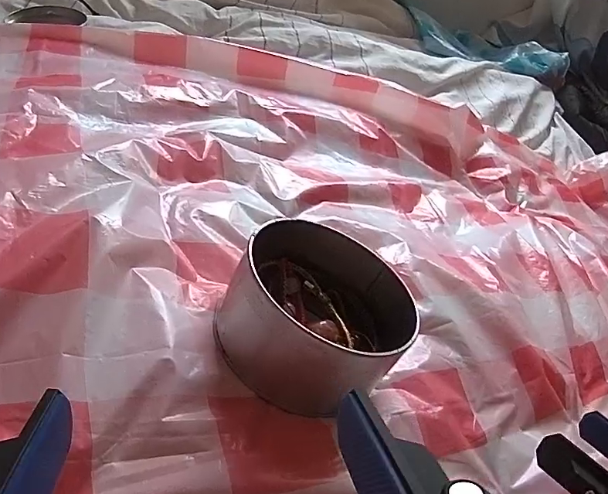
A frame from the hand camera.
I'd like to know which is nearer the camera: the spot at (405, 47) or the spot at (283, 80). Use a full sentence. Comparing the spot at (405, 47) with the spot at (283, 80), the nearer to the camera is the spot at (283, 80).
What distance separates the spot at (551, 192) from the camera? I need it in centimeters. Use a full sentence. The distance from the camera to the spot at (551, 192) is 70.7 cm.
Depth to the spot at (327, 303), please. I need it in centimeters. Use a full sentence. The z-distance from the camera to the spot at (327, 303) is 27.1 cm.
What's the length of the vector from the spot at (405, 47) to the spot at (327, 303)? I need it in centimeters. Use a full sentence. distance from the spot at (405, 47) to the spot at (327, 303) is roughly 79.7 cm
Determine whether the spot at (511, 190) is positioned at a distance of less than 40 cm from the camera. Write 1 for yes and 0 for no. 0
